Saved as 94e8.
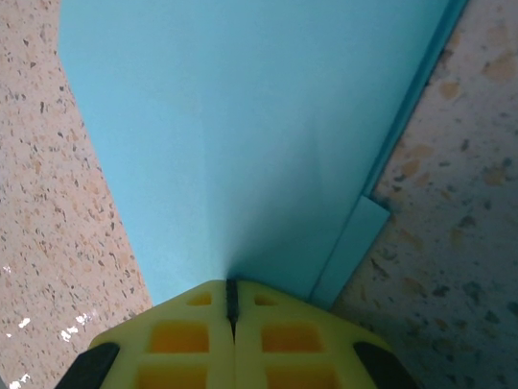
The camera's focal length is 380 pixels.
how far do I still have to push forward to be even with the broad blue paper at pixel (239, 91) The broad blue paper at pixel (239, 91): 0.010m.
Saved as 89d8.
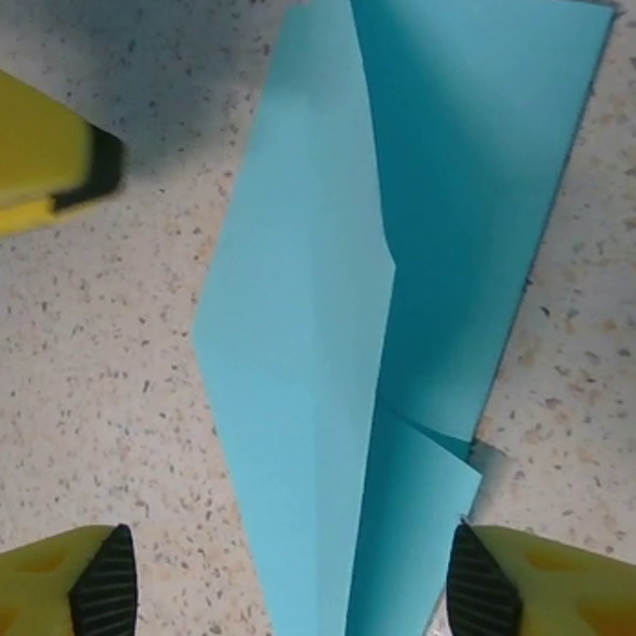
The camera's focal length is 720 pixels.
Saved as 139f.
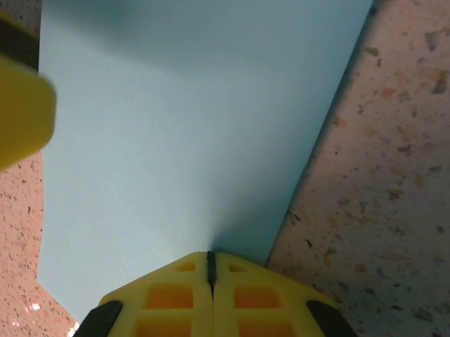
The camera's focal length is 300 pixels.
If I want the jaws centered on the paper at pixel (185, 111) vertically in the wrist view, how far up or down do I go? About 0.046m up.
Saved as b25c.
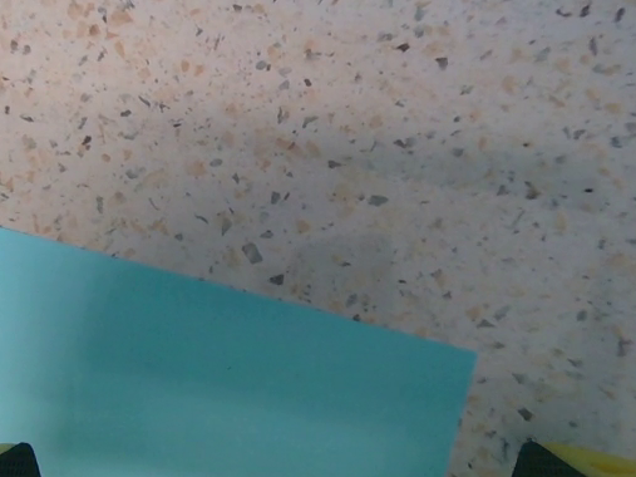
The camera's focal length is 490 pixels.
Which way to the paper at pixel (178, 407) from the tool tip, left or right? Easy: left.
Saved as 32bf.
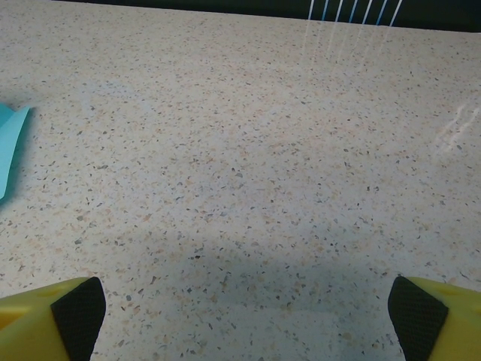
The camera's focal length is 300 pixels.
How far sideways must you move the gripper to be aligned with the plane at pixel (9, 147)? 0.179m to the left or so.
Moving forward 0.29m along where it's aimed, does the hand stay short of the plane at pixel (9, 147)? no
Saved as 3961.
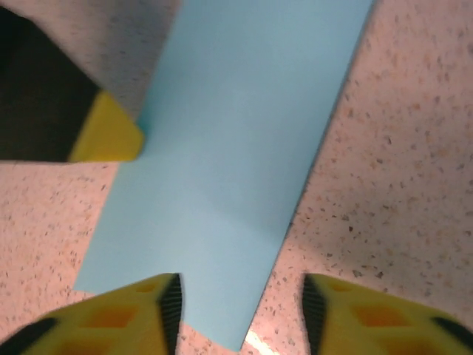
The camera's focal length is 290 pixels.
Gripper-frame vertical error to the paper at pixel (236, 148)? Offset is 0.015m up.
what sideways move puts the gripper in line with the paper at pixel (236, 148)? Maybe 0.002m to the left.
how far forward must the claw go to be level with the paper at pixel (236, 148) About 0.089m.
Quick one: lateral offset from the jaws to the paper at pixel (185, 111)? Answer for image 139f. Should be 0.009m to the left.
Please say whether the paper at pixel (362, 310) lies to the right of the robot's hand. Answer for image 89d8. yes
